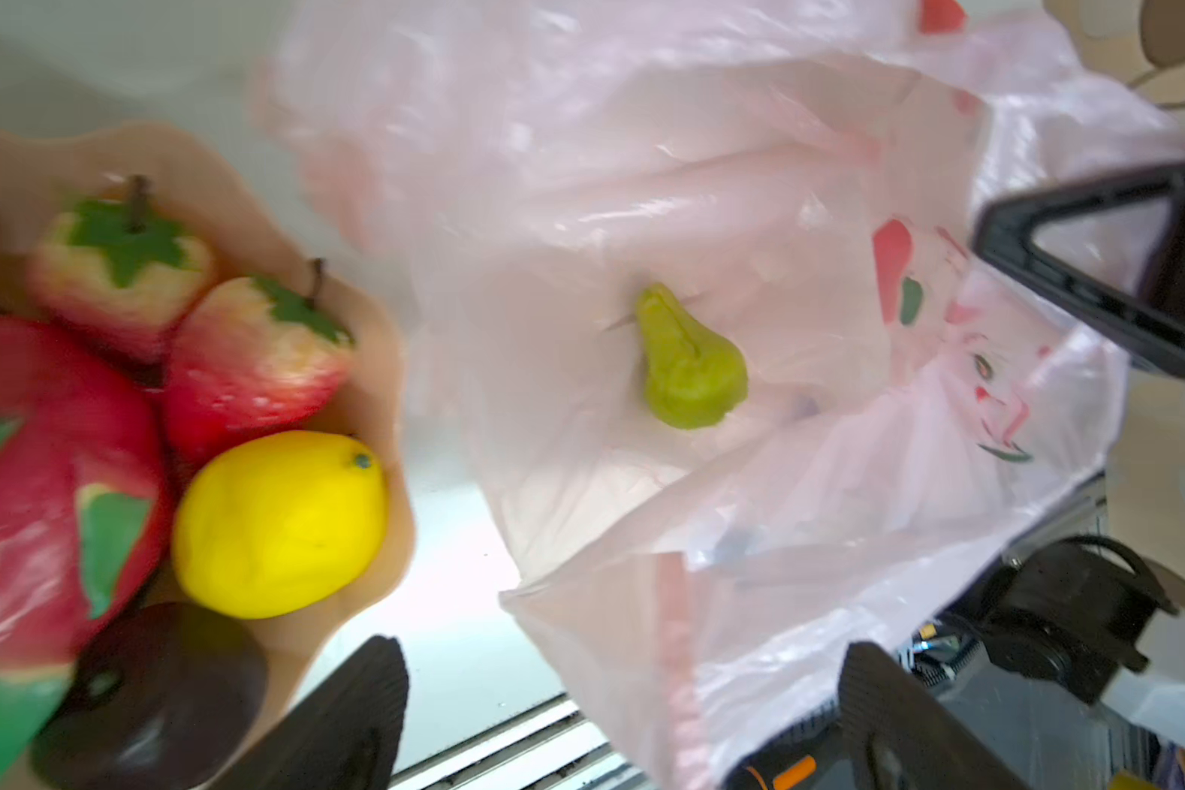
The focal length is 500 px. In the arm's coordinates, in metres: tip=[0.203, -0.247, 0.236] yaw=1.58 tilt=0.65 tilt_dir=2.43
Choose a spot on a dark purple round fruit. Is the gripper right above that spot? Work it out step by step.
Dark purple round fruit: pixel (158, 710)
Going straight down, the gripper lands at: (454, 477)
Gap right in the image ~ -0.106 m
Gap up in the image ~ -0.051 m
Image right, in the arm's axes = (cos(yaw), sin(yaw)) = (cos(1.58), sin(1.58)) = (-0.009, 1.000)
Image up, in the arm's axes = (-sin(yaw), cos(yaw)) = (-1.000, -0.009)
Move = gap right * image right + gap up * image up = -0.106 * (-0.009, 1.000) + (-0.051) * (-1.000, -0.009) = (0.052, -0.106) m
Target = tip + move = (0.203, -0.247) + (0.052, -0.106) = (0.255, -0.353) m
Distance to move = sqrt(0.052**2 + (-0.106)**2) = 0.118 m
Lined up (within 0.02 m)? 0.118 >= 0.02, so no
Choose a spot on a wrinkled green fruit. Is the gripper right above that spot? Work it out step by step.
Wrinkled green fruit: pixel (694, 362)
Going straight down, the gripper lands at: (454, 477)
Gap right in the image ~ 0.125 m
Gap up in the image ~ 0.062 m
Image right, in the arm's axes = (cos(yaw), sin(yaw)) = (cos(1.58), sin(1.58)) = (-0.009, 1.000)
Image up, in the arm's axes = (-sin(yaw), cos(yaw)) = (-1.000, -0.009)
Move = gap right * image right + gap up * image up = 0.125 * (-0.009, 1.000) + 0.062 * (-1.000, -0.009) = (-0.063, 0.124) m
Target = tip + move = (0.203, -0.247) + (-0.063, 0.124) = (0.140, -0.123) m
Distance to move = sqrt((-0.063)**2 + 0.124**2) = 0.139 m
Lined up (within 0.02 m)? 0.139 >= 0.02, so no
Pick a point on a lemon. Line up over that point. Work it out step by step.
Lemon: pixel (278, 534)
Going straight down, the gripper lands at: (454, 477)
Gap right in the image ~ -0.073 m
Gap up in the image ~ 0.000 m
Image right, in the arm's axes = (cos(yaw), sin(yaw)) = (cos(1.58), sin(1.58)) = (-0.009, 1.000)
Image up, in the arm's axes = (-sin(yaw), cos(yaw)) = (-1.000, -0.009)
Move = gap right * image right + gap up * image up = -0.073 * (-0.009, 1.000) + 0.000 * (-1.000, -0.009) = (0.001, -0.073) m
Target = tip + move = (0.203, -0.247) + (0.001, -0.073) = (0.204, -0.320) m
Distance to move = sqrt(0.001**2 + (-0.073)**2) = 0.073 m
Lined up to begin with (within 0.02 m)? 0.073 >= 0.02, so no
